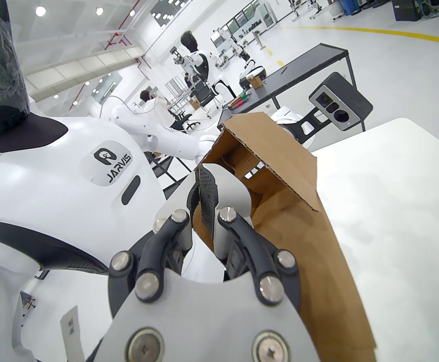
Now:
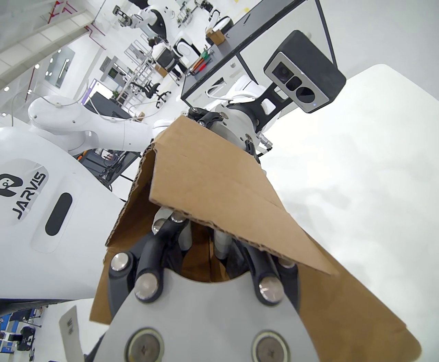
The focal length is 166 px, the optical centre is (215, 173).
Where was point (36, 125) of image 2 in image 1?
[116, 123]
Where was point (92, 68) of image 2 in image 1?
[134, 93]
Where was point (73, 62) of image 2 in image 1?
[119, 86]
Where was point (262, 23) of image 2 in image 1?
[297, 75]
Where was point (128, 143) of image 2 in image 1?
[179, 150]
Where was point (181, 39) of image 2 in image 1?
[220, 81]
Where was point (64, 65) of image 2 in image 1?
[110, 86]
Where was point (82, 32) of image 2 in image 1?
[132, 62]
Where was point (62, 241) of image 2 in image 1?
[128, 211]
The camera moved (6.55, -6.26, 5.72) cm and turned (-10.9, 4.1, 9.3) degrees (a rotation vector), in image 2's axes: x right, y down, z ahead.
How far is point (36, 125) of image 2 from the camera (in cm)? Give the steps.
Same point in image 1: (116, 123)
Lens distortion: too large to triangulate
Depth by eye ≈ 33.3 cm
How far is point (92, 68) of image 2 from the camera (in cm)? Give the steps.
Same point in image 1: (134, 93)
Lens distortion: too large to triangulate
Depth by eye ≈ 503.8 cm
